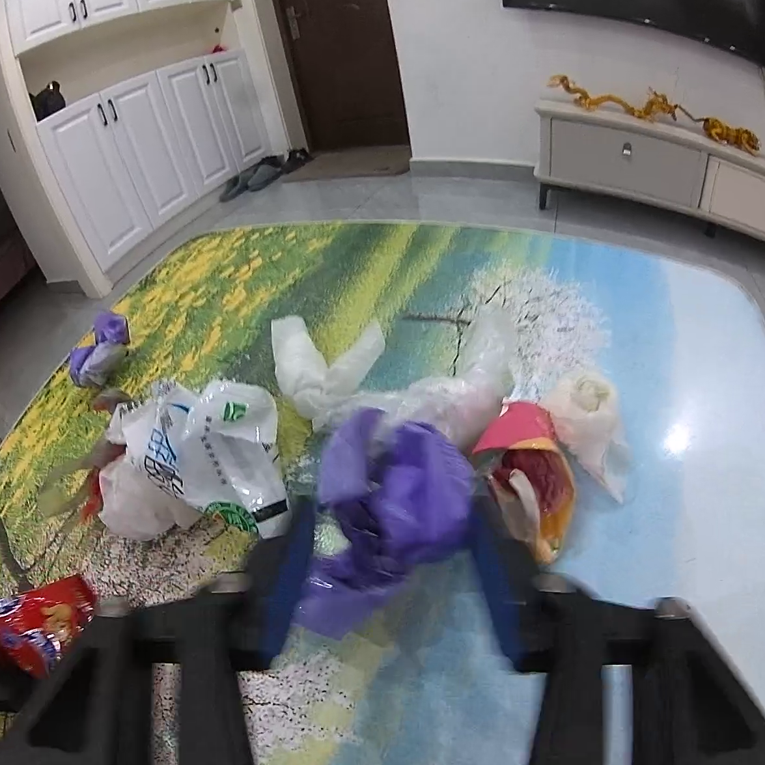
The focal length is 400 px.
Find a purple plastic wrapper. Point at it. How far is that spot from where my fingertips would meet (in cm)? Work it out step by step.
Where the fingertips would meet: pixel (394, 515), depth ~ 12.9 cm
Purple plastic wrapper: pixel (400, 505), depth ~ 10.5 cm
Forward = object depth - fingertip depth = 10.5 - 12.9 = -2.4 cm
Right of the fingertips ~ 0.1 cm
Down from the fingertips ~ -0.9 cm
Total distance = sqrt(forward**2 + right**2 + down**2) = sqrt((-2.4)**2 + 0.1**2 + (-0.9)**2) = 2.6 cm
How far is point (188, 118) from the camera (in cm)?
156.0
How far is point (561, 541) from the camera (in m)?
0.14
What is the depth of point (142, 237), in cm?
161.1
